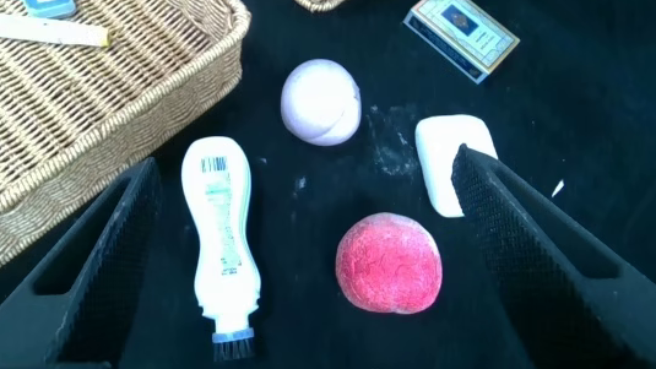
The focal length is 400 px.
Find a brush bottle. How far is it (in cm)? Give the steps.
Location: (222, 235)
Edges: (212, 136), (231, 341)
Apparent size = sqrt((231 - 212)^2 + (341 - 136)^2) = 206 px
Real size ≈ 13.7 cm
Depth = focal length * real size / apparent size = 400 * 13.7 / 206 = 26.6 cm
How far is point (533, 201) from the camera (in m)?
0.09
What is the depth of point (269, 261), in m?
0.29
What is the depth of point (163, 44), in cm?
33.7
